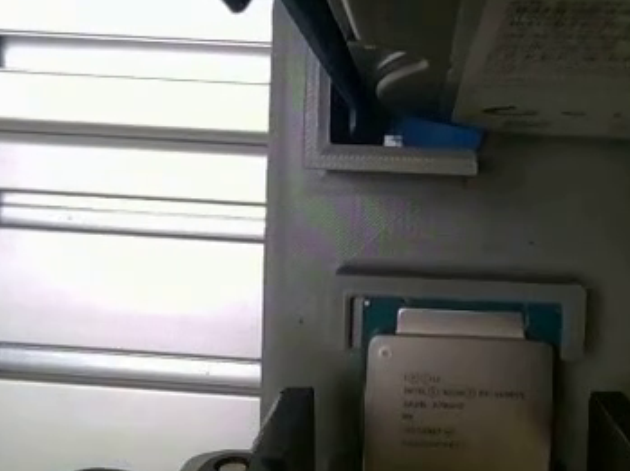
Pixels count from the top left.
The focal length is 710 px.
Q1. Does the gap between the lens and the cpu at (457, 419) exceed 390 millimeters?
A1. no

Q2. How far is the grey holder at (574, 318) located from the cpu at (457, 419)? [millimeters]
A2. 35 millimeters

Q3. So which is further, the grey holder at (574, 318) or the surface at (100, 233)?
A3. the surface at (100, 233)

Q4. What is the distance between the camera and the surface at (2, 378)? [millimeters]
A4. 196 millimeters

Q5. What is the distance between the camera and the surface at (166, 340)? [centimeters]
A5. 18.8 centimeters

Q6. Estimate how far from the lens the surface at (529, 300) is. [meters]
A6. 0.157 meters

